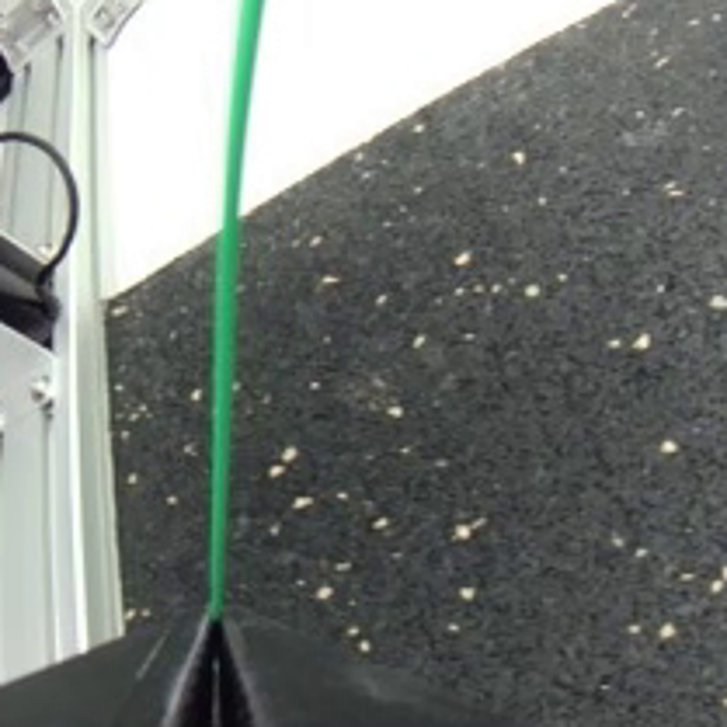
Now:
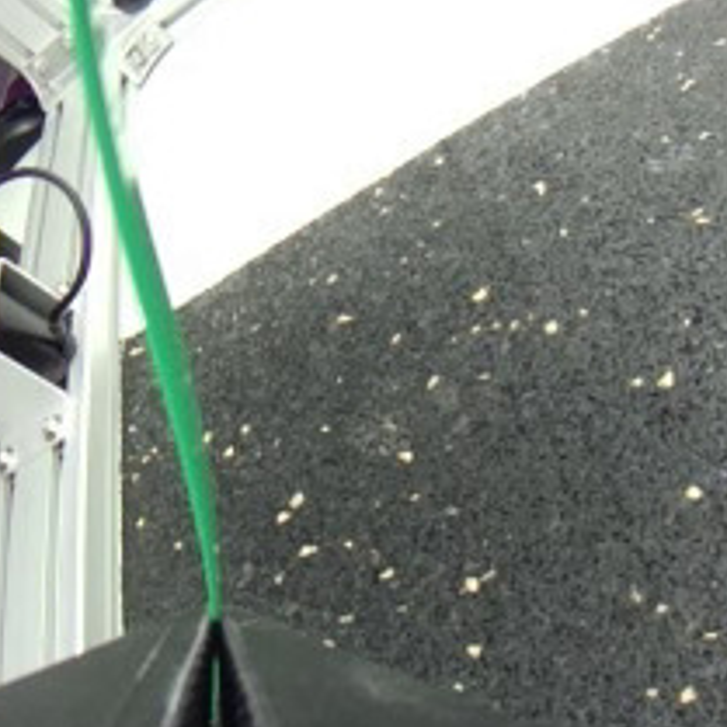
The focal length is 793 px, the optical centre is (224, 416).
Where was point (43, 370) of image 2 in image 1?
[29, 331]
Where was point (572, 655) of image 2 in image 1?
[559, 596]
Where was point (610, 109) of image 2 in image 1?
[586, 83]
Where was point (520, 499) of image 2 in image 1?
[505, 451]
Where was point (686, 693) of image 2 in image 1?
[666, 630]
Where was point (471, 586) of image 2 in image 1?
[462, 533]
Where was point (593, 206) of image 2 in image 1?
[570, 177]
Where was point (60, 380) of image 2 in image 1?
[46, 341]
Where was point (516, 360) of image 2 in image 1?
[499, 321]
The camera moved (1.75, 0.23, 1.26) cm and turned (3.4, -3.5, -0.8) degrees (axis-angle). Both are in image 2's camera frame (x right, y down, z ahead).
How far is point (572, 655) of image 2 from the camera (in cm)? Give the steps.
Same point in image 1: (559, 596)
Lens distortion: too large to triangulate
Depth by eye ≈ 20.9 cm
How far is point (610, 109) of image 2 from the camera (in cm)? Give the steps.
Same point in image 1: (586, 83)
Lens distortion: too large to triangulate
Depth by eye ≈ 28.2 cm
